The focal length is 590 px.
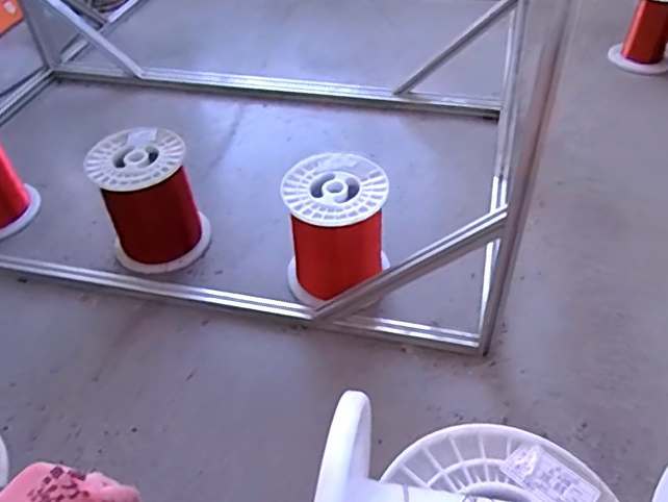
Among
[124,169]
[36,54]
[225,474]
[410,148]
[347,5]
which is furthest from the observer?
[347,5]

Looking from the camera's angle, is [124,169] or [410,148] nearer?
[124,169]

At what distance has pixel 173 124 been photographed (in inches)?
68.05

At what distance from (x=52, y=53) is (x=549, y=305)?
1699mm

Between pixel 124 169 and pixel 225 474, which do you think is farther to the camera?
pixel 124 169

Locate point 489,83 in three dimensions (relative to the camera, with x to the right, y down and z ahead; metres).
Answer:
(0.422, -0.453, 1.594)

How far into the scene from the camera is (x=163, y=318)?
1.174 metres

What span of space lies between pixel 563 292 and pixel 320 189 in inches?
21.20

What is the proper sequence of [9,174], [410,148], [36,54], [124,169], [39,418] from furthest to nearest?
[36,54]
[410,148]
[9,174]
[124,169]
[39,418]

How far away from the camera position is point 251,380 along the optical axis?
3.432 ft

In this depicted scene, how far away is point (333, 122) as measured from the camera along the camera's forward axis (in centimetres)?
165.1

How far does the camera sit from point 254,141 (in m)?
1.606

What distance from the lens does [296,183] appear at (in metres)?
1.091

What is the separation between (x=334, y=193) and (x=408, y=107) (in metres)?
0.716

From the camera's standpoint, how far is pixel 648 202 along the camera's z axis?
4.473ft

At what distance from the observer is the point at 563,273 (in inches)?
48.55

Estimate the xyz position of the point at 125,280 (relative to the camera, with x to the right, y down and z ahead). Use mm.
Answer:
(-434, 62, 1225)

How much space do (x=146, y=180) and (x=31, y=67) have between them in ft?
3.658

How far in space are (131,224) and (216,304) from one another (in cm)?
24.2

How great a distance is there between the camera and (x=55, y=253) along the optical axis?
1336 millimetres

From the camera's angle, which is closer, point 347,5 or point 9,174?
point 9,174

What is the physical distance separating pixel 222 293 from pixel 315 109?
710 mm

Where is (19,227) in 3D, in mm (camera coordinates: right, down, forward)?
(-743, -55, 1389)
